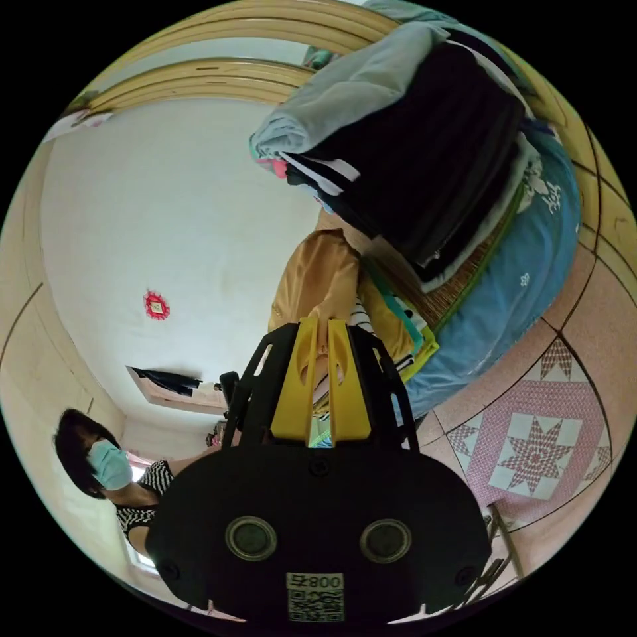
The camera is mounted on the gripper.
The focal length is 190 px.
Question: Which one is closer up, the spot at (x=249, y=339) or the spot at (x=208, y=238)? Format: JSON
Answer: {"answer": "spot at (x=208, y=238)"}

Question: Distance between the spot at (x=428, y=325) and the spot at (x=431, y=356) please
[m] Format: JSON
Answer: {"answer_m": 0.085}

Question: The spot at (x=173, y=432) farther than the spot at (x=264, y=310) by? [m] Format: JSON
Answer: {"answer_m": 1.500}

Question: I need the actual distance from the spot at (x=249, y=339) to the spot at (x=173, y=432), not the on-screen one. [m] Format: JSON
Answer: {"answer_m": 3.982}

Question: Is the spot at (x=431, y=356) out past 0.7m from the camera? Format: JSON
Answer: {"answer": false}

